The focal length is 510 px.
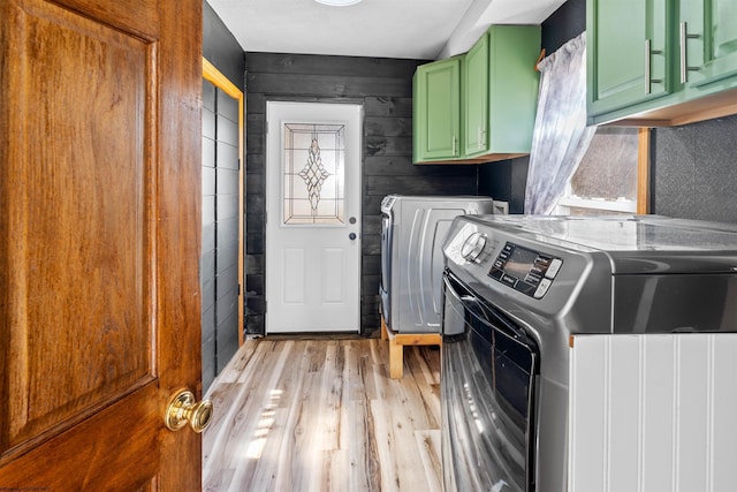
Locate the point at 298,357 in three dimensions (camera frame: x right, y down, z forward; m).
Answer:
(-0.52, 0.83, 3.76)

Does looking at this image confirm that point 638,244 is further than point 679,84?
No

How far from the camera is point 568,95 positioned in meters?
2.40

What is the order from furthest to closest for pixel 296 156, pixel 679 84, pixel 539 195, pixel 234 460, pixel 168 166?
pixel 296 156, pixel 539 195, pixel 234 460, pixel 679 84, pixel 168 166

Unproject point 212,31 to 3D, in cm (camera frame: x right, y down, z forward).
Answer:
(-98, -134, 317)

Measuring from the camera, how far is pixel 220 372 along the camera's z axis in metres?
3.41

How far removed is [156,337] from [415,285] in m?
2.61

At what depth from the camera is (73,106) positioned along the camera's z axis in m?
0.61

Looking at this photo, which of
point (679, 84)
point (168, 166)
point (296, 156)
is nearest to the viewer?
point (168, 166)

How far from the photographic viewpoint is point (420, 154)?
390 cm

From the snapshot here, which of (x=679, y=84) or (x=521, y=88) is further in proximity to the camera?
(x=521, y=88)

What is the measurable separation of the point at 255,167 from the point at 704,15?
3.48 metres

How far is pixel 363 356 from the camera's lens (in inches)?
150

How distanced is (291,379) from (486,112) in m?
2.06

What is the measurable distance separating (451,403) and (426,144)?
8.88ft

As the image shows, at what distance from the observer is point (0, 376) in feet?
1.74

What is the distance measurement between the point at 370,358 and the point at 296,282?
99cm

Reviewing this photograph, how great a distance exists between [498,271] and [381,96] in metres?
3.45

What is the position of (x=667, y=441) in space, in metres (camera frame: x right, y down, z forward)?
(0.47, 0.31, 0.79)

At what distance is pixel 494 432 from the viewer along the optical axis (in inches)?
40.0

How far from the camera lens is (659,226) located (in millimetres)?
1322

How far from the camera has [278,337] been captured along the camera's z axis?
4273mm

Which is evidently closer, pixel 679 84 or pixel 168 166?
pixel 168 166
